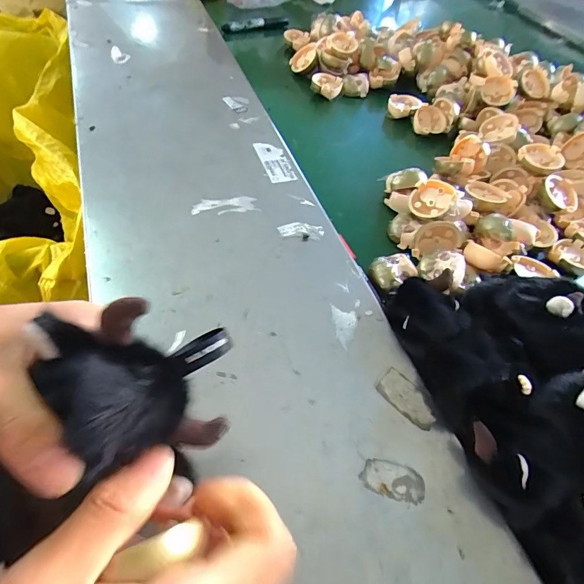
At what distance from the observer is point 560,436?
256mm

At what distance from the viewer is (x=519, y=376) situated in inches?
10.68

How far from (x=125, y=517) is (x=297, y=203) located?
0.34 meters

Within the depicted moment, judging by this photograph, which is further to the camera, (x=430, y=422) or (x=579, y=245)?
(x=579, y=245)

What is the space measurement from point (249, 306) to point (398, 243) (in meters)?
0.20

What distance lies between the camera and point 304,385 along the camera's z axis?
0.30 m

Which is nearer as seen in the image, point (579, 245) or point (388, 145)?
point (579, 245)

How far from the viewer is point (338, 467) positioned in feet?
0.87

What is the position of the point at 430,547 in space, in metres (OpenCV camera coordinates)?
(0.086, 0.159, 0.244)

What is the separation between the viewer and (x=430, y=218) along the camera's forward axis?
421 mm

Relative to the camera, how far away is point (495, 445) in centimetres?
26.3

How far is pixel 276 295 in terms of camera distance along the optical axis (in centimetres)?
34.9

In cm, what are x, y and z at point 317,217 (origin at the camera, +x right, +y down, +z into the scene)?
(2.7, -8.0, 41.4)

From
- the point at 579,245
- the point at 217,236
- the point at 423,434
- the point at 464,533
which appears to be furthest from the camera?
the point at 579,245

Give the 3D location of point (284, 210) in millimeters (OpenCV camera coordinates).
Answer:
(-7, -88, 414)

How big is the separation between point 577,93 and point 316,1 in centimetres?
59.3

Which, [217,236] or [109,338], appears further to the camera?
[217,236]

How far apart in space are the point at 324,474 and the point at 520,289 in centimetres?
21.3

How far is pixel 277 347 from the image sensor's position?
0.32 m

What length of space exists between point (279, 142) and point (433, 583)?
1.490 feet

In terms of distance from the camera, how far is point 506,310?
31.3 cm

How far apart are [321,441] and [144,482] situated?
148 mm

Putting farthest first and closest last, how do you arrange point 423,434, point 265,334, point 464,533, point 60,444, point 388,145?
1. point 388,145
2. point 265,334
3. point 423,434
4. point 464,533
5. point 60,444
